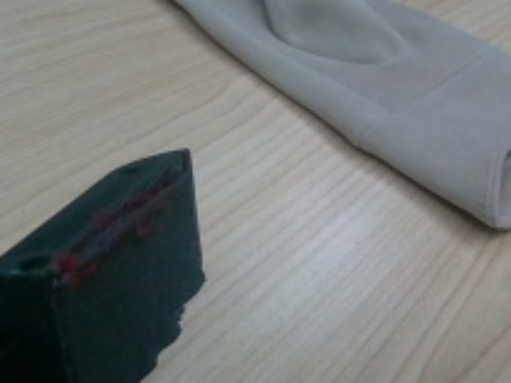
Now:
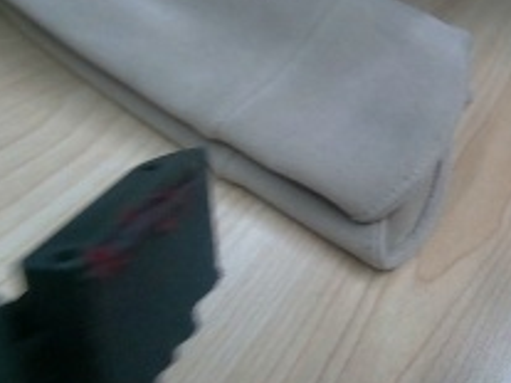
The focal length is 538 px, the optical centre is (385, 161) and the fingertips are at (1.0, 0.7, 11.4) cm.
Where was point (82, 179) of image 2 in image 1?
[243, 142]
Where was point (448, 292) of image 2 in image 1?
out of view
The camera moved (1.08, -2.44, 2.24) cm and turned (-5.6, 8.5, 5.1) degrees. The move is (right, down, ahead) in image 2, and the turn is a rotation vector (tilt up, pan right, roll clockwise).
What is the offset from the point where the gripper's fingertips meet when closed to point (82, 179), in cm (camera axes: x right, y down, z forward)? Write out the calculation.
Same point in image 1: (243, 142)
Lens distortion: small
Without the rotation = (243, 142) rotated by (5.6, -8.5, -5.1) degrees = (148, 104)
Disparity in y = 104 - 179 = -75 px
Pixels from centre = 104 - 161 = -57 px
Depth = (focal length × move down - pixels from centre × move ahead) / disparity = (538 × (-2.44) - (-57) × 2.24) / (-75) = (-1312.72 - (-127.68)) / (-75) = -1185.04 / (-75) = 15.8 cm
Right of the camera = (x - centre x) × depth / focal length = (82 - 385) × 15.8 / 538 = -8.9 cm
Down from the camera = (y - centre y) × depth / focal length = (179 - 161) × 15.8 / 538 = 0.5 cm
From the fingertips = (right, down, depth) - fingertips = (-8.9, 0.5, 15.8) - (1.0, 0.7, 11.4) = (-9.9, -0.2, 4.4) cm
Between the fingers? no
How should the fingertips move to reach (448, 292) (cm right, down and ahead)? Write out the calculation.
Same point in image 1: out of view, so can't triangulate
Depth ≈ 15.2 cm
Right of the camera = (x - centre x) × depth / focal length = (448 - 385) × 15.2 / 538 = 1.8 cm
Down from the camera = (y - centre y) × depth / focal length = (292 - 161) × 15.2 / 538 = 3.7 cm
From the fingertips = (right, down, depth) - fingertips = (1.8, 3.7, 15.2) - (1.0, 0.7, 11.4) = (0.8, 3.0, 3.8) cm
Between the fingers? no
